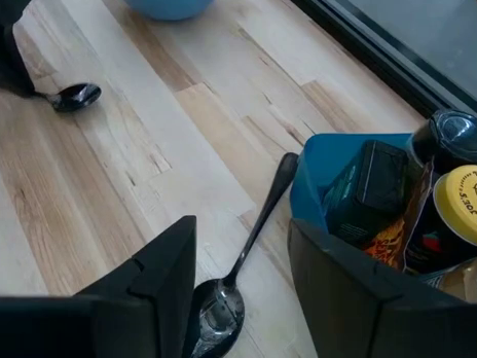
Under 30 centimeters from my fingertips to the black spoon at (216, 320)?
Yes.
